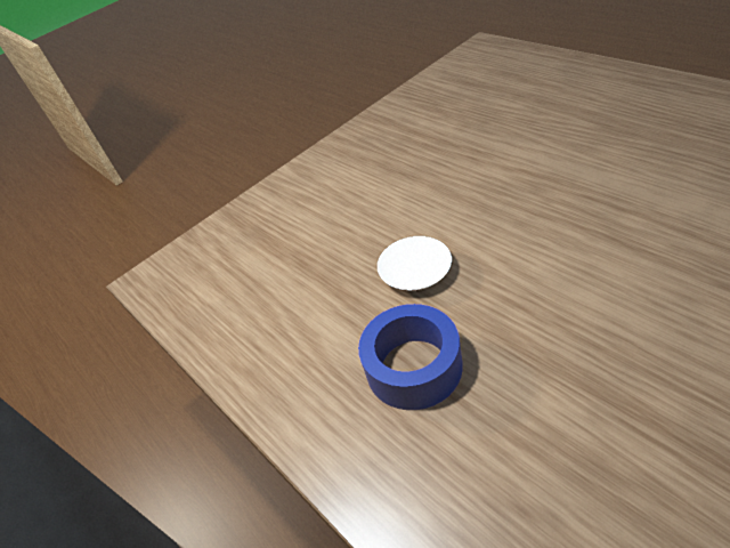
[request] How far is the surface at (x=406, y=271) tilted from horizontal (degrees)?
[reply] 0
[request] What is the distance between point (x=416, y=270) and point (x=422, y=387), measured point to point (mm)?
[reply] 209
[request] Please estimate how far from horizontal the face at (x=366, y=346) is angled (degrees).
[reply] 0
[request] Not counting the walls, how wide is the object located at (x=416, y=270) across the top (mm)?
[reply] 94
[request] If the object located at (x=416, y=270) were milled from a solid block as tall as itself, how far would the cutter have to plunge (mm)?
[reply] 19
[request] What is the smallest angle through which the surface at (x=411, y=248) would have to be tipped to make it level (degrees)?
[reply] 45
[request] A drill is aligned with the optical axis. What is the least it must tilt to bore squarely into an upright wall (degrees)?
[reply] 44
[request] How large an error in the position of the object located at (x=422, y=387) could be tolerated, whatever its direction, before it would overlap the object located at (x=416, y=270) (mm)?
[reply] 45
